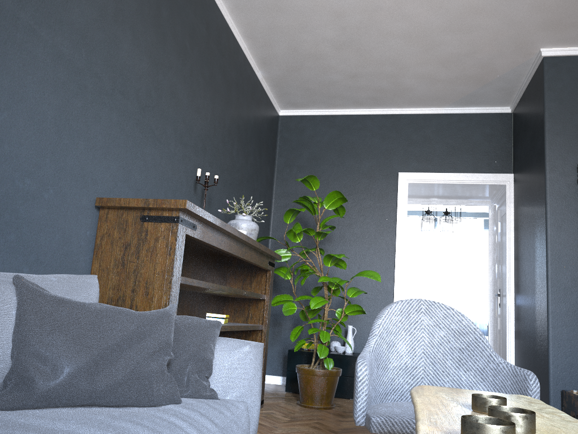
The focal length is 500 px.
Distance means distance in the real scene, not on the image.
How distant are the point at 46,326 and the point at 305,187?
4.35 meters

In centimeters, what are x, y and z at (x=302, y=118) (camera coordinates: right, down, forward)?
(15, -121, 568)

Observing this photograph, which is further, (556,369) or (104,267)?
(556,369)

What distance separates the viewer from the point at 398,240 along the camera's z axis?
16.9 ft

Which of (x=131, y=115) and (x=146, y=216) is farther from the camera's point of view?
(x=131, y=115)

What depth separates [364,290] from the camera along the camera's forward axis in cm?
517

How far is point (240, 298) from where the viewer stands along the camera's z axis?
399 cm

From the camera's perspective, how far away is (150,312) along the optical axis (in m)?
1.52

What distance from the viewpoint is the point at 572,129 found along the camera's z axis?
3.96 meters

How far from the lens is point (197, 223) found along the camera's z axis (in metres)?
2.45

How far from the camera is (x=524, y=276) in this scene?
4473 millimetres

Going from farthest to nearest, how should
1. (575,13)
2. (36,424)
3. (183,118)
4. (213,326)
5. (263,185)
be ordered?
(263,185) → (575,13) → (183,118) → (213,326) → (36,424)

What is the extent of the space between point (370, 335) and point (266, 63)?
3406 millimetres

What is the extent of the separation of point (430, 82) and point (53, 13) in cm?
367

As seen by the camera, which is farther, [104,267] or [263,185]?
[263,185]

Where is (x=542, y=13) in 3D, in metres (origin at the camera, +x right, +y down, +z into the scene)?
(1.85, -1.54, 3.65)

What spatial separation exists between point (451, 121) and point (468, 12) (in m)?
1.74

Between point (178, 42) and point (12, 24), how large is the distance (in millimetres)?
1427

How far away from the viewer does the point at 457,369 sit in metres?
1.98

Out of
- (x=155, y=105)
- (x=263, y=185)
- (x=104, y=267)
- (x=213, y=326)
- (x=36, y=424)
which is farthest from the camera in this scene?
(x=263, y=185)

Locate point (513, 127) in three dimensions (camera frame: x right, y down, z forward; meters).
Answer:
(2.30, -0.99, 5.12)

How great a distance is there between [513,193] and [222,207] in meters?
2.97

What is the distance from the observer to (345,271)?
5.25 meters
